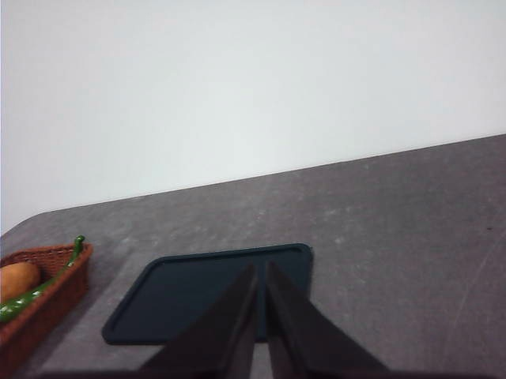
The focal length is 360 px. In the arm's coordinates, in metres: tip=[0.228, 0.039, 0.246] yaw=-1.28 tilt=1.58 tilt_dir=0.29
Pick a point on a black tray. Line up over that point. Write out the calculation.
Black tray: at (198, 296)
Where the gripper would land: below the image
Offset right in the image ≈ -0.147 m
Offset up in the image ≈ 0.291 m
Image right, in the arm's axes = (cos(yaw), sin(yaw)) = (cos(-1.28), sin(-1.28)) = (0.287, -0.958)
Image up, in the arm's axes = (-sin(yaw), cos(yaw)) = (0.958, 0.287)
Move = offset right × image right + offset up × image up = -0.147 × (0.287, -0.958) + 0.291 × (0.958, 0.287) = (0.237, 0.224) m
New position = tip + move = (0.228, 0.039) + (0.237, 0.224) = (0.465, 0.263) m
Distance to move = √(0.237² + 0.224²) = 0.326 m
Lined up before the move (within 0.02 m)? 0.326 ≥ 0.02, so no
